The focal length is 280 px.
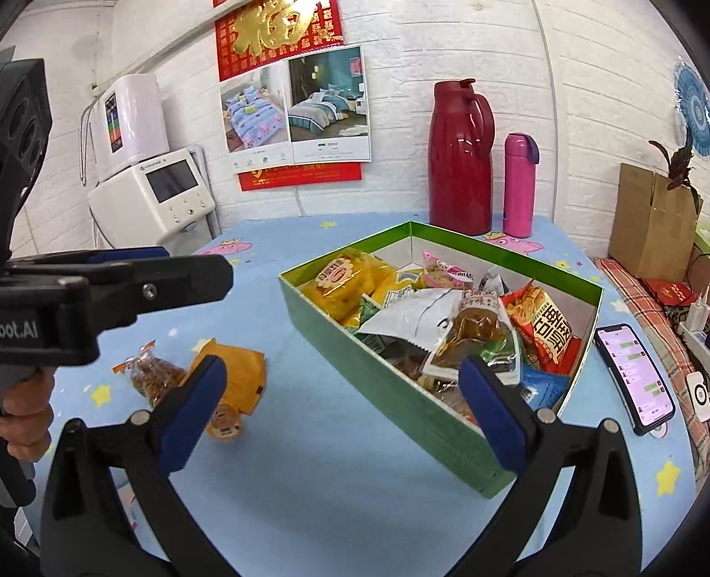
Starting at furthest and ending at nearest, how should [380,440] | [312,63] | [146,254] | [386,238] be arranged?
[312,63]
[386,238]
[380,440]
[146,254]

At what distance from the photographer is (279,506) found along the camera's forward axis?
5.76 inches

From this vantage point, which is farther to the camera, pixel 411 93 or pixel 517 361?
pixel 411 93

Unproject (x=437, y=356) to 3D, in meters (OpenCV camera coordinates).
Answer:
(0.055, 0.045, 0.175)

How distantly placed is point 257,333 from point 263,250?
0.272m

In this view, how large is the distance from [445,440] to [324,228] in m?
0.539

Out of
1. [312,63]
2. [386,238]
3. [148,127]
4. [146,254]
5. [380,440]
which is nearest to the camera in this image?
[146,254]

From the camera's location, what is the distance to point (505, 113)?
1.500 feet

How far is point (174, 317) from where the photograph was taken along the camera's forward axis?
0.368 m

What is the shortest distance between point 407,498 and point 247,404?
0.524 ft

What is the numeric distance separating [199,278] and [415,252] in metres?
0.353

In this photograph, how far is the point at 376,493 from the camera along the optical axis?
0.154 meters

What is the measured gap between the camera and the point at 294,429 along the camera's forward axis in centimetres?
20.6

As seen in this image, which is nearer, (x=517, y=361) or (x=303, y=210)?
(x=517, y=361)

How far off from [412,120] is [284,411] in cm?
60.0

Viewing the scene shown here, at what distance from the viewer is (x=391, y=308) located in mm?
233

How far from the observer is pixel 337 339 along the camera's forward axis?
8.56 inches

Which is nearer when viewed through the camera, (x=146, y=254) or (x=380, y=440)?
(x=146, y=254)

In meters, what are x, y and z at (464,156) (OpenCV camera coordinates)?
(0.201, -0.235, 0.435)

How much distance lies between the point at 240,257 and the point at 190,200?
0.324m

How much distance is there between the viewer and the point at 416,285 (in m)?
0.290

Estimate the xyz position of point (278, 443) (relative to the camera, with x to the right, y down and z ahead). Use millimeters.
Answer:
(-60, 126, 194)

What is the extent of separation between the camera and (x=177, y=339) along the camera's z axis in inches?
12.53
